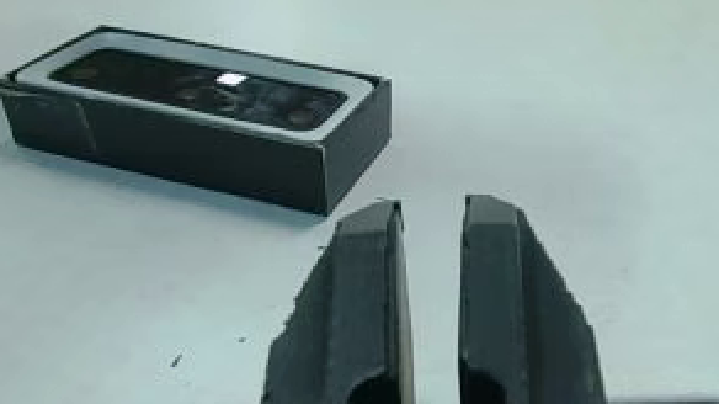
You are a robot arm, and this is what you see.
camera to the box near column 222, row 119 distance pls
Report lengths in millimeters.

209 millimeters

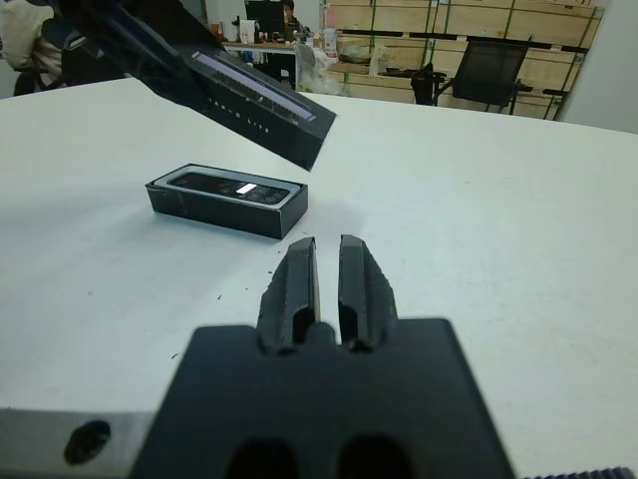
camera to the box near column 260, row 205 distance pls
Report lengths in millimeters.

202 millimeters

